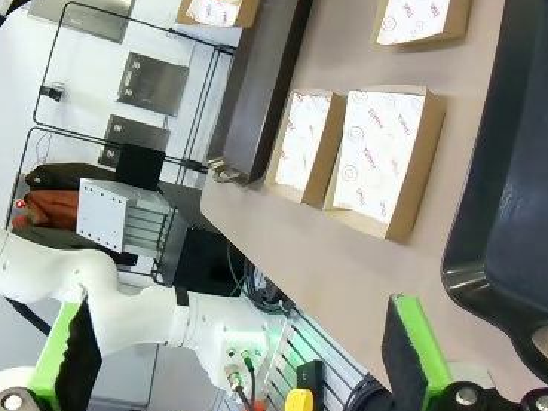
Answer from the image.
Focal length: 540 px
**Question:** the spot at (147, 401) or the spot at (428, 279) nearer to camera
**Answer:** spot at (428, 279)

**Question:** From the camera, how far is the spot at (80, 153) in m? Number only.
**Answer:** 3.95

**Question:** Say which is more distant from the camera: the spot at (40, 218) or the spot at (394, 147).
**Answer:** spot at (40, 218)

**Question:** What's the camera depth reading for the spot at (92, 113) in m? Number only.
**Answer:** 3.96

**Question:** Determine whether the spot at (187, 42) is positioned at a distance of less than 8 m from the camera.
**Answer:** yes

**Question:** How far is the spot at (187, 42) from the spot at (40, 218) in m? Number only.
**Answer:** 1.86

